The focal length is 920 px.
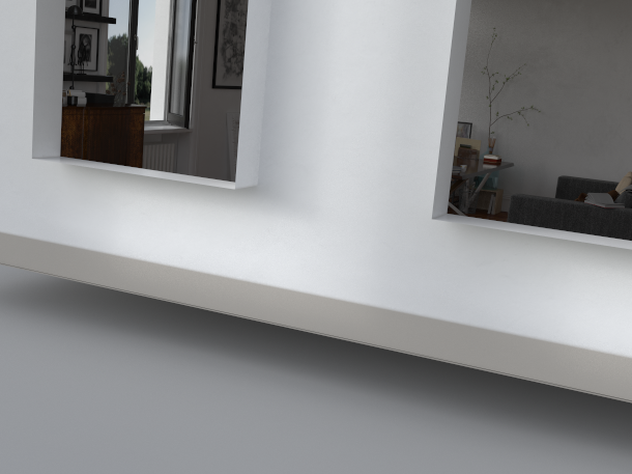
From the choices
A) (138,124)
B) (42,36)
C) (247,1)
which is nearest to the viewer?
(42,36)

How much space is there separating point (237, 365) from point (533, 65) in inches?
282

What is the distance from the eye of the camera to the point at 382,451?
16.8 ft

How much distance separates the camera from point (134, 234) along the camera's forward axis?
6.44m

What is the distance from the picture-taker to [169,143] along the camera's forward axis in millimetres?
9947

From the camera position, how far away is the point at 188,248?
20.6 feet

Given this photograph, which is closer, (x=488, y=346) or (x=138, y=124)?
(x=488, y=346)

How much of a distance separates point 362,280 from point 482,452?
127 cm

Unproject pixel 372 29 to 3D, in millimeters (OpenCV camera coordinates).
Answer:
(337, -1239, 5516)

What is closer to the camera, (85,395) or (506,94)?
(85,395)

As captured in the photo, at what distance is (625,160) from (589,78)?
1.12 metres

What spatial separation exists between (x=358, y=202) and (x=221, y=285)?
1.17 meters

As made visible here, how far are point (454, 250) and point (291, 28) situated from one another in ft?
5.60

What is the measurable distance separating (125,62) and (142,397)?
468 centimetres

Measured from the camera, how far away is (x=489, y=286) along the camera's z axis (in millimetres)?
5421

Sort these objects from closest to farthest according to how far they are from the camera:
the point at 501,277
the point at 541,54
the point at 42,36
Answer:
the point at 501,277
the point at 42,36
the point at 541,54

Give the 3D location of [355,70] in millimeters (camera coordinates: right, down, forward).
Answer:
(241, -1013, 5595)

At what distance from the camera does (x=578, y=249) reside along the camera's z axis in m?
5.18

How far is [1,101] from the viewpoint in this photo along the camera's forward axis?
22.3ft

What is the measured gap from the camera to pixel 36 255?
6.84 meters

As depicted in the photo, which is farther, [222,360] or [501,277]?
[222,360]

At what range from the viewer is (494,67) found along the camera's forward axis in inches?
477

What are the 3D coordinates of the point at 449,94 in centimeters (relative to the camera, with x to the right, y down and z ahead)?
(74, -79, 514)
